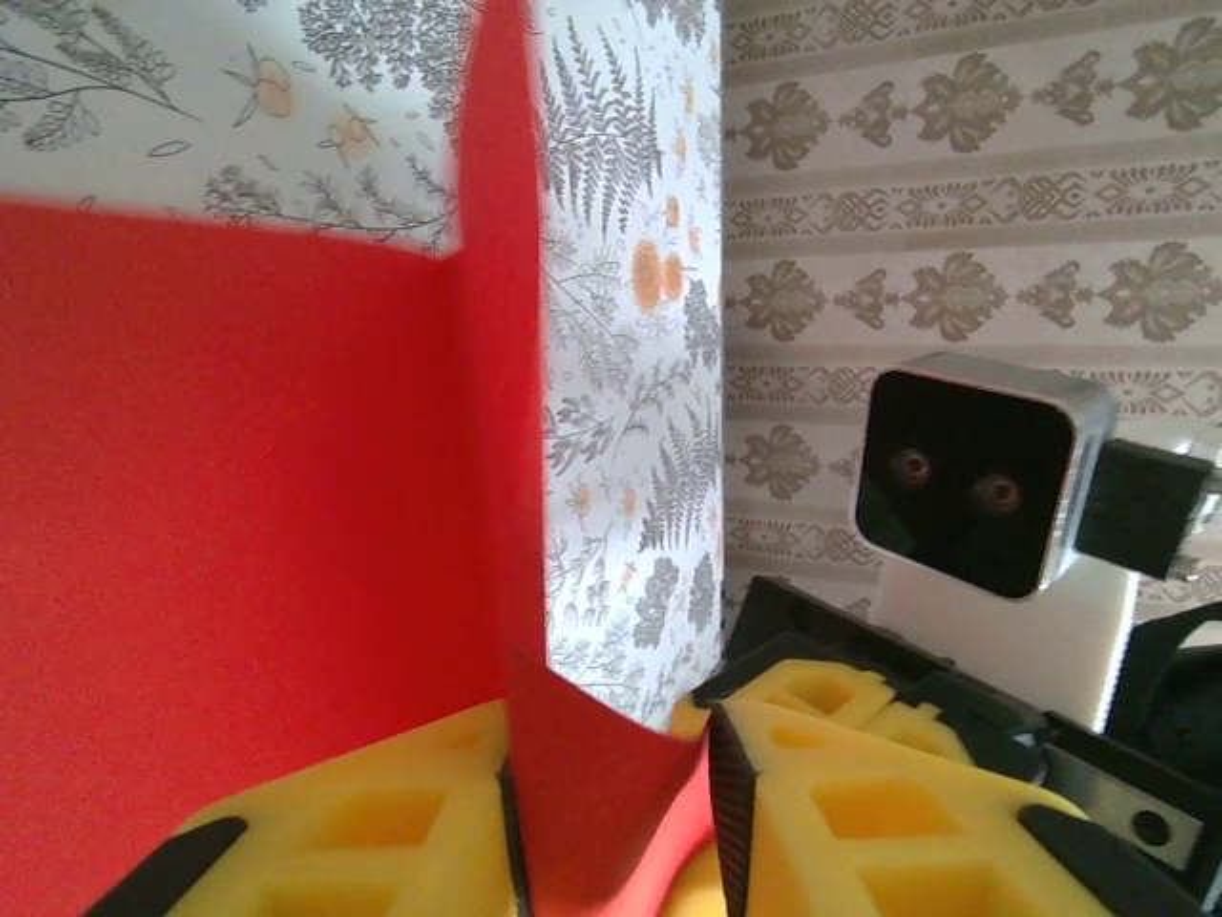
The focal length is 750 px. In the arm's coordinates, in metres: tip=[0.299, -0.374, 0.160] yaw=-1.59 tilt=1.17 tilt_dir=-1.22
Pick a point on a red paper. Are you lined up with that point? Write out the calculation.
Red paper: pixel (273, 438)
Going straight down, the gripper lands at: (33, 607)
Offset right in the picture ≈ 0.056 m
Offset up in the picture ≈ 0.030 m
Picture right, in the arm's axes = (cos(yaw), sin(yaw)) = (cos(-1.59), sin(-1.59)) = (-0.019, -1.000)
Picture up, in the arm's axes = (-sin(yaw), cos(yaw)) = (1.000, -0.019)
Move = offset right × picture right + offset up × picture up = 0.056 × (-0.019, -1.000) + 0.030 × (1.000, -0.019) = (0.029, -0.057) m
Goal = tip + move = (0.299, -0.374) + (0.029, -0.057) = (0.328, -0.431) m
Distance to move = √(0.029² + (-0.057)²) = 0.064 m
Lined up (within 0.02 m)? 0.064 ≥ 0.02, so no
